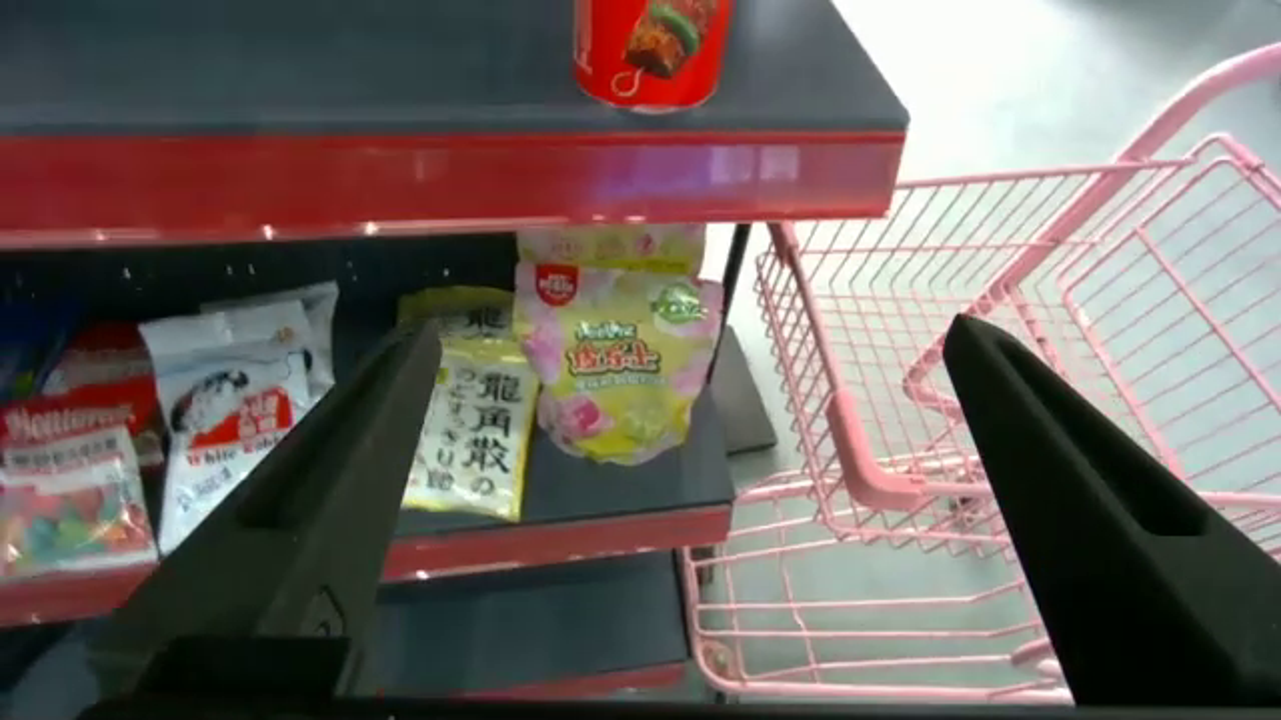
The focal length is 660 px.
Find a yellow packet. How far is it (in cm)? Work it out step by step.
Location: (615, 327)
Opposite edges: (529, 359), (705, 374)
Size in pixels = √((705 − 529)² + (374 − 359)²) = 177 px
Actual size ≈ 15.3 cm
Depth = focal length × actual size / size in pixels = 660 × 15.3 / 177 = 57.1 cm
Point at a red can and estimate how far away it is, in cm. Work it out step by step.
Location: (647, 41)
Opposite edges: (575, 56), (721, 56)
Size in pixels = 721 − 575 = 146 px
Actual size ≈ 6.2 cm
Depth = focal length × actual size / size in pixels = 660 × 6.2 / 146 = 28.0 cm
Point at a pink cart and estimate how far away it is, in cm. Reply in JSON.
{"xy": [1025, 257], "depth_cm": 71.5}
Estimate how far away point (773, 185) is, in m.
0.306
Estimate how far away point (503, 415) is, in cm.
64.1
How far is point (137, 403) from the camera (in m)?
0.594
